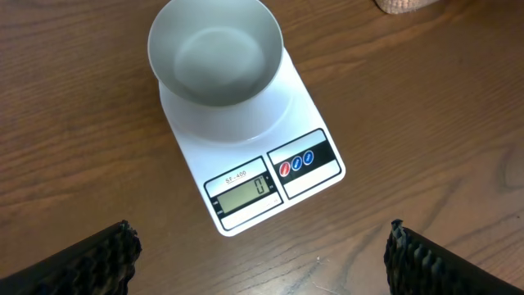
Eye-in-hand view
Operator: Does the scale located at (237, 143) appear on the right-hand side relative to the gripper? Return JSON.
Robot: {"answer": false}
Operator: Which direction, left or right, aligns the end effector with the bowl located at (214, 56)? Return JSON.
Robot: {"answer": "left"}
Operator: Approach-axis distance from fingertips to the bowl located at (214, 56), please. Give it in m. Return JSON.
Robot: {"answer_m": 0.221}
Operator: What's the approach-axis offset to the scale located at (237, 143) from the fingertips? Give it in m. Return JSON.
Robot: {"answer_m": 0.173}
